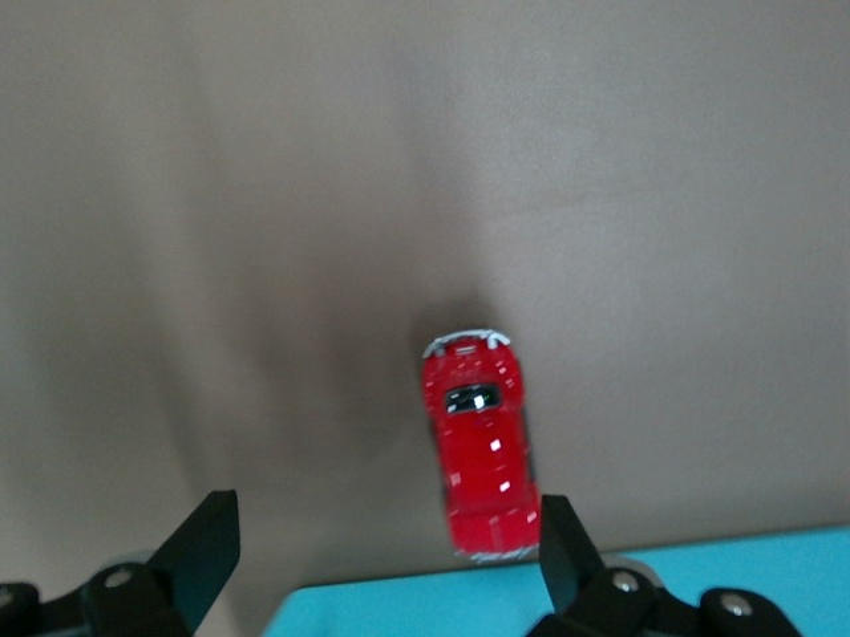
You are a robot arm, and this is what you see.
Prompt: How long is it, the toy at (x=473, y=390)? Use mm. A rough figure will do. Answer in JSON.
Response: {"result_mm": 103}

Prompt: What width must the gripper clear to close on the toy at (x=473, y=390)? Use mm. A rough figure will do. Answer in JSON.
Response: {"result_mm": 40}

